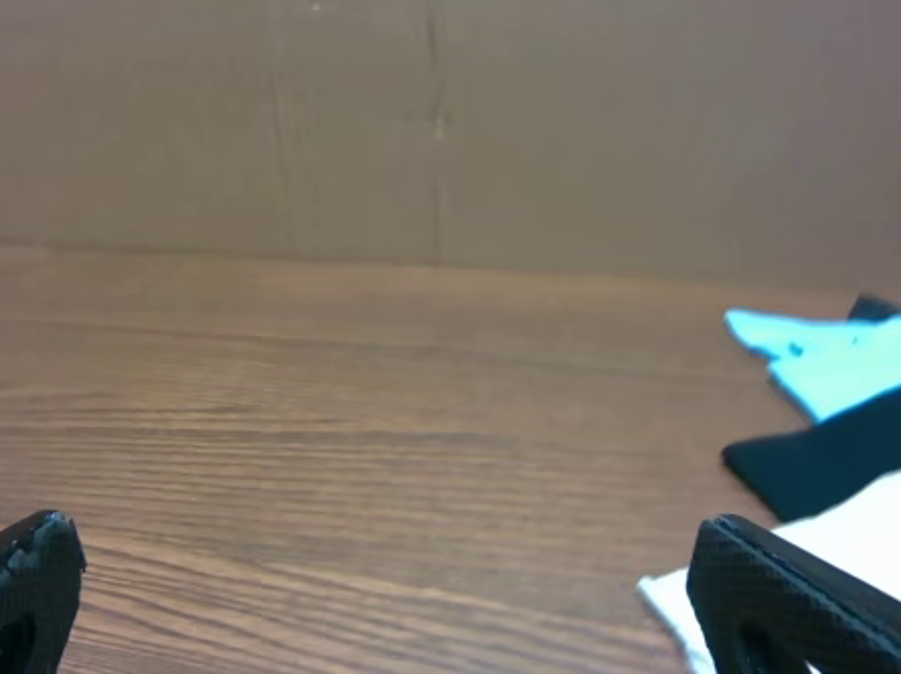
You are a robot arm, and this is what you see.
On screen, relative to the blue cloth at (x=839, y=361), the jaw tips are lower.
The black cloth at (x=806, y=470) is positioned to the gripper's right.
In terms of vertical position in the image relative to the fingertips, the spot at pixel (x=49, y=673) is further down.
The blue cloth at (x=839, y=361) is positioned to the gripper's right.
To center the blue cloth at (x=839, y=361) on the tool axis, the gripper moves 29.5 cm to the right and 13.8 cm down.
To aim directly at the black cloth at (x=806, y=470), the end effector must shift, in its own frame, down.
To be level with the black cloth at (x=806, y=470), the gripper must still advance 21.0 cm.
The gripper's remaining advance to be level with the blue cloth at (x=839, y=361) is 30.4 cm.
